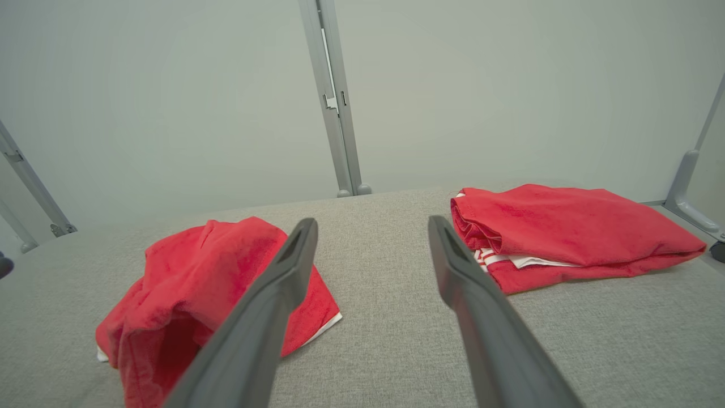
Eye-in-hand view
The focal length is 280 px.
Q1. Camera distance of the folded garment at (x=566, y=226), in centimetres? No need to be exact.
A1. About 29 cm

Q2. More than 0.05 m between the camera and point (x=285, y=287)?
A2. Yes

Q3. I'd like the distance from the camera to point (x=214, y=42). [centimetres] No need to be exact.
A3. About 62 cm

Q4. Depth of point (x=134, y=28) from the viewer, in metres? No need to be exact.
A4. About 0.61 m

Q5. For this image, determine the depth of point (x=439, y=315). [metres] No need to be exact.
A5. About 0.24 m

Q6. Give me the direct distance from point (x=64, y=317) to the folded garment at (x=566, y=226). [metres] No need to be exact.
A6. About 0.57 m

